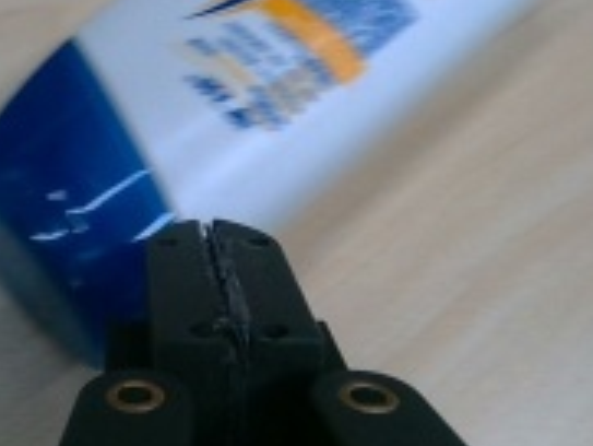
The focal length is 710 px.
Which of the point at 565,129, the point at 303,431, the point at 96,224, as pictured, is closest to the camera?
the point at 303,431

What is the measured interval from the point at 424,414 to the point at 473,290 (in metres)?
0.102

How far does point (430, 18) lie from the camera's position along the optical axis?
15.2 cm

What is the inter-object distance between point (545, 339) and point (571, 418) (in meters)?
0.017

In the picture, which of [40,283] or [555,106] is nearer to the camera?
[40,283]

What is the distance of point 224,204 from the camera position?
117 mm

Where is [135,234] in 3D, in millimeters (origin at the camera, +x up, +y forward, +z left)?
(-2, 103, 24)

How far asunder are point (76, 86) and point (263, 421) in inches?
2.77

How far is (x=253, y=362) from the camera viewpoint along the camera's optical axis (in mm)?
79

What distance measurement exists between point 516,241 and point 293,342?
0.374ft

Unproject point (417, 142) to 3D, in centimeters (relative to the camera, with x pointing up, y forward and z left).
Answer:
(1.9, 18.3, -2.8)

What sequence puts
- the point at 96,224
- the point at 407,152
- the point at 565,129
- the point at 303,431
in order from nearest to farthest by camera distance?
the point at 303,431, the point at 96,224, the point at 407,152, the point at 565,129

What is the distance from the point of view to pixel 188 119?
12.2 centimetres

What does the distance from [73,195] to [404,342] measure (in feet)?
0.263

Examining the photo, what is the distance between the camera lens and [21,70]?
153 millimetres

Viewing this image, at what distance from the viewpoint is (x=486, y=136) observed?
19.1cm

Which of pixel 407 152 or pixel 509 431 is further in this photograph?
pixel 407 152

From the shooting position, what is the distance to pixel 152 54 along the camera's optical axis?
12.5cm

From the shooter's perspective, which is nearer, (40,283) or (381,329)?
(40,283)

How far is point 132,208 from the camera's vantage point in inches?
4.29

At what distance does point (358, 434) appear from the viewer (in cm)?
6.8

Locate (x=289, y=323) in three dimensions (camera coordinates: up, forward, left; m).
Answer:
(-0.011, 0.083, 0.001)
